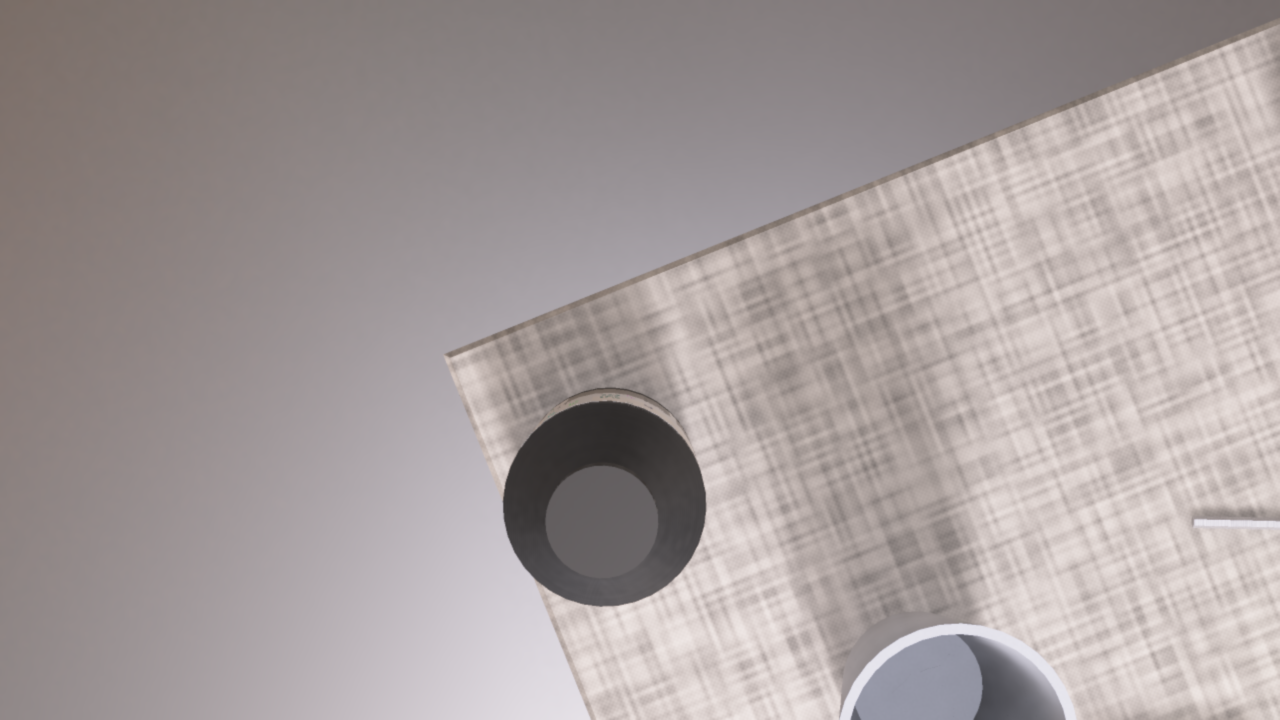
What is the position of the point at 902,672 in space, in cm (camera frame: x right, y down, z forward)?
(8.8, 10.4, 83.6)

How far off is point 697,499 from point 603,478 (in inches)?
2.15

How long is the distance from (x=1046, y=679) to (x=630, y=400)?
0.148 m

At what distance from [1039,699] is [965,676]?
0.080 m

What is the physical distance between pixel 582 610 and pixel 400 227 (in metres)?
0.732

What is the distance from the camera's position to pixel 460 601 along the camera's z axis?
154.7 cm

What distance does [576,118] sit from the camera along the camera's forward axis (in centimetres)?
153.9

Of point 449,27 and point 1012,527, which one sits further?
point 449,27

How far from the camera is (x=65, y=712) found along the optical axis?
1.549m

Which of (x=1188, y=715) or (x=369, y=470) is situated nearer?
(x=1188, y=715)

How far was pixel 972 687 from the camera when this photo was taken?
83.6 centimetres

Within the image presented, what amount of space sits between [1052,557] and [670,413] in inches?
5.44

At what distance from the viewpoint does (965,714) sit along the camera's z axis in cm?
83.7

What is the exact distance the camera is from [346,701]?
1.549 m

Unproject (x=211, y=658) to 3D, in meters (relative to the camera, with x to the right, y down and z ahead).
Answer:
(-0.265, 0.184, 1.548)

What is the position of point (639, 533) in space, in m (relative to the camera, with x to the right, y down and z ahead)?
(0.000, 0.046, 0.666)

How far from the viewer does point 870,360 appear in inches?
32.98

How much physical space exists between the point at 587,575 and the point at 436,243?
891mm

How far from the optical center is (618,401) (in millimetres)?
735

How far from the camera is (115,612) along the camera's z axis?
1.547 meters

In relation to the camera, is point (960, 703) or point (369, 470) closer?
point (960, 703)
